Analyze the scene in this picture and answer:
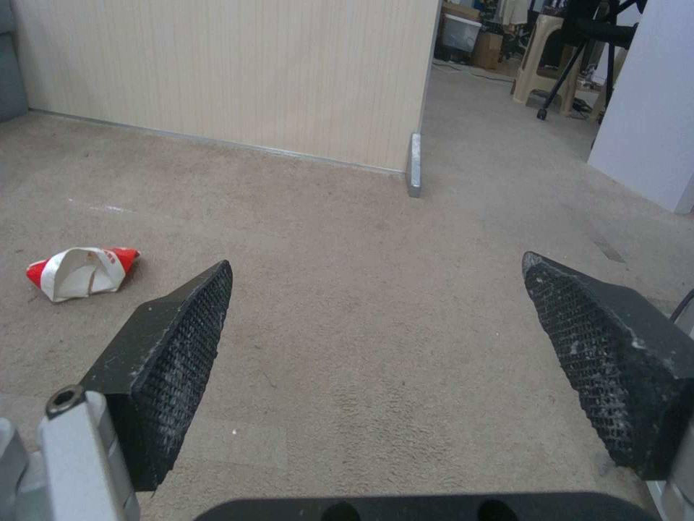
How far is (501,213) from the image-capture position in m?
1.11

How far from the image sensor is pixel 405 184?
1.16 metres

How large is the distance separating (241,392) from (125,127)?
0.99 m

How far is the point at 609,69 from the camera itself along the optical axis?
2.19 meters

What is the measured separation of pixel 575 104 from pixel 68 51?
9.646ft

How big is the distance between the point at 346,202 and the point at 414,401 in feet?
1.82

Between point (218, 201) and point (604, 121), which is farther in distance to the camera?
point (604, 121)

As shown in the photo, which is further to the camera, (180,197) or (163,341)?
(180,197)

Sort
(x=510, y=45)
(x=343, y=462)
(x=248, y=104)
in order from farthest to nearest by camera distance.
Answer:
(x=510, y=45) → (x=248, y=104) → (x=343, y=462)

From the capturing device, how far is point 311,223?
0.91 meters

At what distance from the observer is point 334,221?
93.3 cm

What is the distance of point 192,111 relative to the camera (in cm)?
118.3

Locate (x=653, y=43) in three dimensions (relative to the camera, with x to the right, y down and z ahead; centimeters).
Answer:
(117.0, -62.8, 133.6)

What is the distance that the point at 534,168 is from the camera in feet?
4.84

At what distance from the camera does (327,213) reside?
95.2 cm

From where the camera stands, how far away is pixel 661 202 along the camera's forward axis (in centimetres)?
138.6

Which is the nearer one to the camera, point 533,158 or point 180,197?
point 180,197

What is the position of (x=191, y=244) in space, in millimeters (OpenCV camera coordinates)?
(-345, -29, 776)

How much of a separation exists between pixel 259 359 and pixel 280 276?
194 millimetres

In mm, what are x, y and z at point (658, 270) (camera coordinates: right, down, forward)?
(886, 18, 996)

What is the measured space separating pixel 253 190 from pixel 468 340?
2.106 ft

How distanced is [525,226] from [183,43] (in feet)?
3.73

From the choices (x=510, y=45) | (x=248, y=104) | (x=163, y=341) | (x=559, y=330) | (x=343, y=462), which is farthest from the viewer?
(x=510, y=45)
